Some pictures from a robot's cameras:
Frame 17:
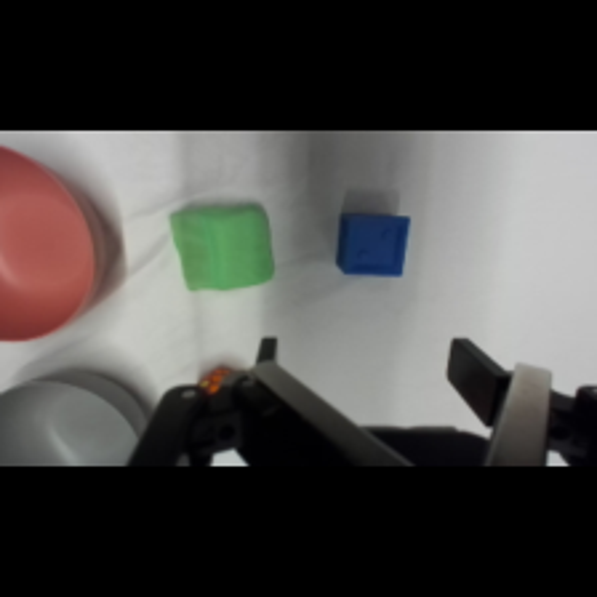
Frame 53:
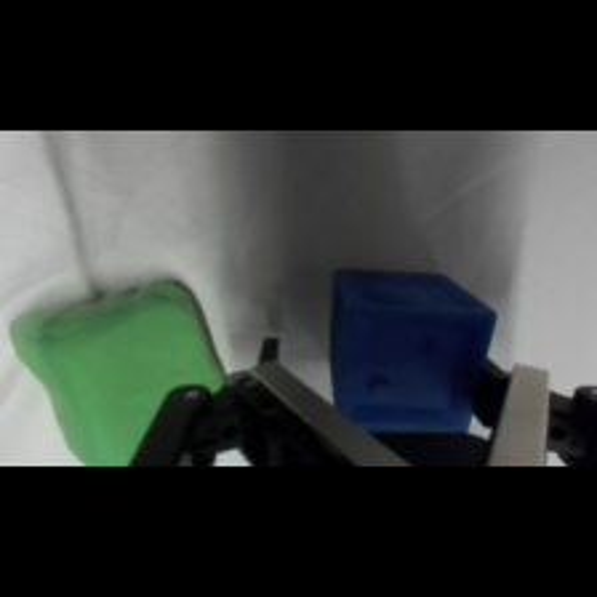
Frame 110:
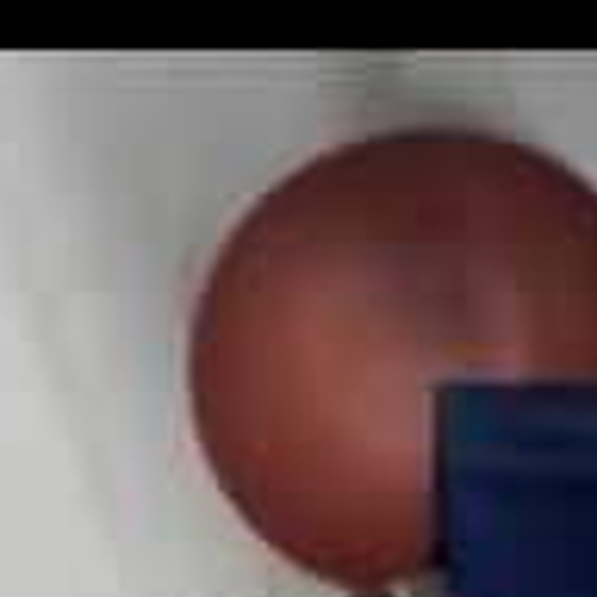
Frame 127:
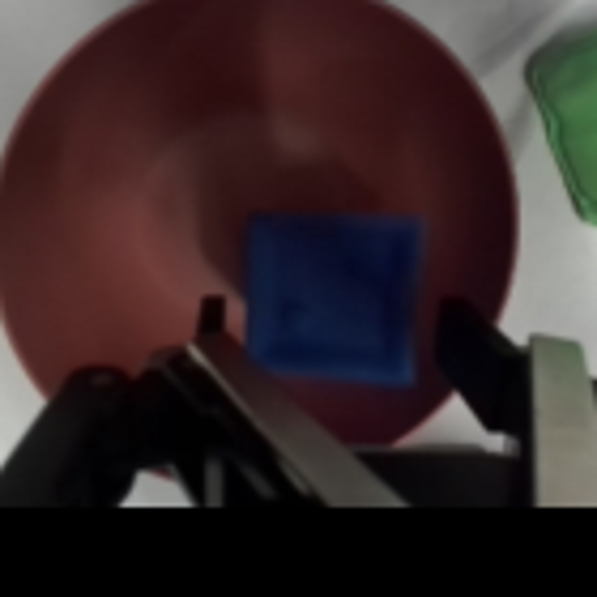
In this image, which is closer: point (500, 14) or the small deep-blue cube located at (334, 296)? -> The small deep-blue cube located at (334, 296)
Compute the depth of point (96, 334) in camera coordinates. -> 0.197 m
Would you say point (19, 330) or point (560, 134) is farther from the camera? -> Point (560, 134)
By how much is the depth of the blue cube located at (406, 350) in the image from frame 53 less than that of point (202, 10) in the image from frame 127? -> 0.034 m
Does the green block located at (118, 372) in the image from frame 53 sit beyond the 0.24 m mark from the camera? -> No
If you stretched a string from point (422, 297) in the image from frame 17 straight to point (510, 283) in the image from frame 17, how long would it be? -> 0.098 m
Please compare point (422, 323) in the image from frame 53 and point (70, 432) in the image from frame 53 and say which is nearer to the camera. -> Point (422, 323) in the image from frame 53
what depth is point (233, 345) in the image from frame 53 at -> 0.169 m
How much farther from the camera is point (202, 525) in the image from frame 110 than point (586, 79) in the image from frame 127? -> 0.128 m
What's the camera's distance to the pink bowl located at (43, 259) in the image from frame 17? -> 0.337 m
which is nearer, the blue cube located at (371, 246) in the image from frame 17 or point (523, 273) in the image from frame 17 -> The blue cube located at (371, 246) in the image from frame 17
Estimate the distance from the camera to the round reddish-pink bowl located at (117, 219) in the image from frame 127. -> 0.203 m
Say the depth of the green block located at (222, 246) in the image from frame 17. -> 0.300 m
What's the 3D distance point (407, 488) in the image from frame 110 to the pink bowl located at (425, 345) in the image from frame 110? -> 0.064 m
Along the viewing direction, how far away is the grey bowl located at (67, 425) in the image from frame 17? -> 0.383 m
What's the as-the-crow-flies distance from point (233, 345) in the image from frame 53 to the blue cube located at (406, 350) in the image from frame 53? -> 0.091 m
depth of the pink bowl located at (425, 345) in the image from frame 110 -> 0.321 m
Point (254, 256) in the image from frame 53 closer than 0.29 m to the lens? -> Yes
